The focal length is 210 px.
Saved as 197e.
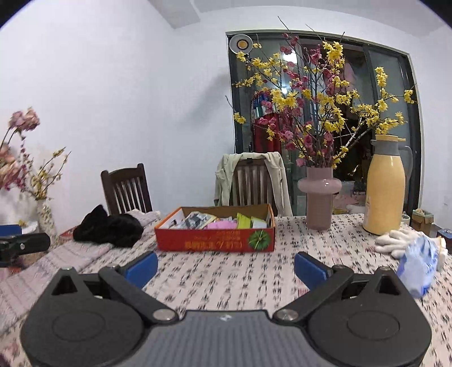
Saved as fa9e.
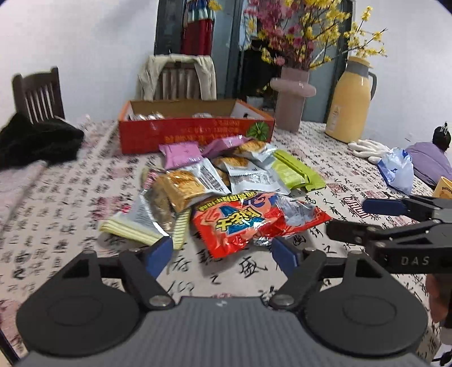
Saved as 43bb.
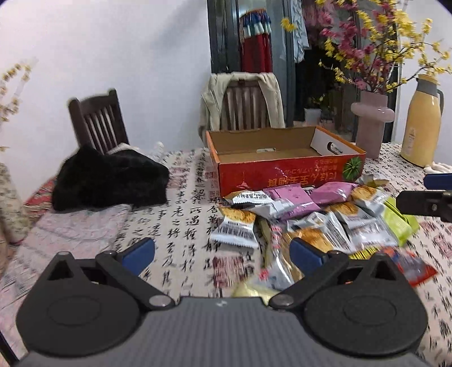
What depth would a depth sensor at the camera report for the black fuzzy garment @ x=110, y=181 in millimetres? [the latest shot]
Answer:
365 mm
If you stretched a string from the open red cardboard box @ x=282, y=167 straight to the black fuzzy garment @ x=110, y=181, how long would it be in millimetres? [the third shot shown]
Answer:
318 mm
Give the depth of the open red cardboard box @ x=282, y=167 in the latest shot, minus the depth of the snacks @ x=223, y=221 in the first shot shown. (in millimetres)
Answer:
-302 mm
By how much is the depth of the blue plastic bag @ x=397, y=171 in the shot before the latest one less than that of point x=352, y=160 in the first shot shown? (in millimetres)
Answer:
2969 mm
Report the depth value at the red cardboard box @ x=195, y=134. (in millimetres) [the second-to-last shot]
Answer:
391 mm
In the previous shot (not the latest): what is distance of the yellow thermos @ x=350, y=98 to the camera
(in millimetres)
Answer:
548 mm
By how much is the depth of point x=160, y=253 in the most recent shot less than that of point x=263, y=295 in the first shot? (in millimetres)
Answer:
87 mm
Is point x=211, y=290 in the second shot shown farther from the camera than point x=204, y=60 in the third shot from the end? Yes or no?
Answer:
no
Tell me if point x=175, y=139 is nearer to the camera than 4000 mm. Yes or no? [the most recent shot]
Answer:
yes
